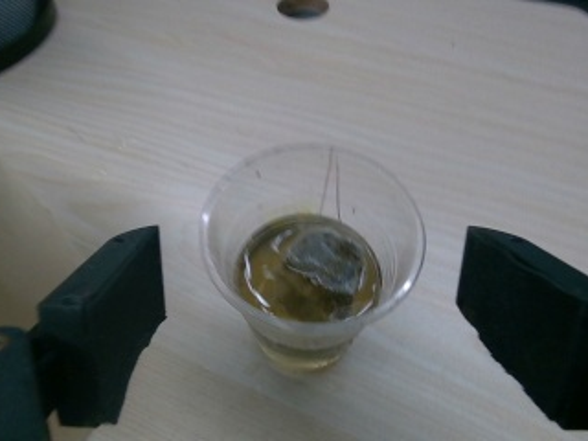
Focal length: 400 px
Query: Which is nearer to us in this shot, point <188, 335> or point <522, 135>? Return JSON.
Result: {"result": "point <188, 335>"}
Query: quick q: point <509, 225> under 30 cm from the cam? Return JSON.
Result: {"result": true}
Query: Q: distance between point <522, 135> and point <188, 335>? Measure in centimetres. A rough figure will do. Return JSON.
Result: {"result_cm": 26}
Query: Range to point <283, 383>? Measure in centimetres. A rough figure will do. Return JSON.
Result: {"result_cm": 19}
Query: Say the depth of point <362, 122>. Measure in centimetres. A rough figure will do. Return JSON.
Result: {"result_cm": 29}
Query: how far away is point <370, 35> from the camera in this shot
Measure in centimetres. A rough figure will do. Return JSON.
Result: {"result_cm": 35}
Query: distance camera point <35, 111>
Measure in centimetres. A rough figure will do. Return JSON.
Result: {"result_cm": 30}
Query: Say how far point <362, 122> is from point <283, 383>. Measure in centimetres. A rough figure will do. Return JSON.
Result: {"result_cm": 19}
